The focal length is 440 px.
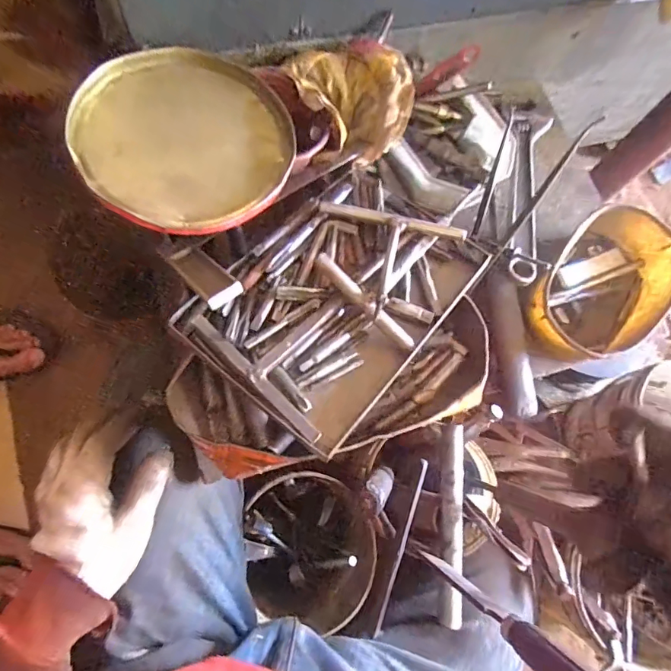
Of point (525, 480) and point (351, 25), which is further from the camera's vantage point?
point (525, 480)

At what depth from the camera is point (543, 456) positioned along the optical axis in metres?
0.67

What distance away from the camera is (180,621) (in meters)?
0.40

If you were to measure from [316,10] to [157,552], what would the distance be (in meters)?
0.53

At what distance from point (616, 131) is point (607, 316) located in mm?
452

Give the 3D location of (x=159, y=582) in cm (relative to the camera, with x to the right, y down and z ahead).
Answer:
(-15.5, 21.7, 39.1)

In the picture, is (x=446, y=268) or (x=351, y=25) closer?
(x=446, y=268)

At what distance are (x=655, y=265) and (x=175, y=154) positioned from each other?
0.53m

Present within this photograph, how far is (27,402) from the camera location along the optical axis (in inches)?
26.12

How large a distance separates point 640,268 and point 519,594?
0.42m

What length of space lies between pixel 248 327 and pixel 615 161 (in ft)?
2.00

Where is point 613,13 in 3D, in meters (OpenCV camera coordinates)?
(0.337, -0.391, 0.540)

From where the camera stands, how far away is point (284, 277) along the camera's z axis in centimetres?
38.5

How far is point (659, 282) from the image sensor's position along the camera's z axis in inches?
19.55

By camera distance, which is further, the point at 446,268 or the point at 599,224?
the point at 599,224

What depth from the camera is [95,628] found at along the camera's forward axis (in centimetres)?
36.1

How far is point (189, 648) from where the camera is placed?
382 millimetres

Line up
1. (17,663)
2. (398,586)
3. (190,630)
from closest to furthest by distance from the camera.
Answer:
(17,663) → (190,630) → (398,586)

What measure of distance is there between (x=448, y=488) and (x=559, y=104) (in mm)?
583

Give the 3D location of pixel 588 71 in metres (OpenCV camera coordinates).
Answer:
(0.354, -0.370, 0.623)

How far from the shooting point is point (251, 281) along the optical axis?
0.38 metres

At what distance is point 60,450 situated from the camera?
382mm

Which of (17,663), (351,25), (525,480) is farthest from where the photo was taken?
(525,480)
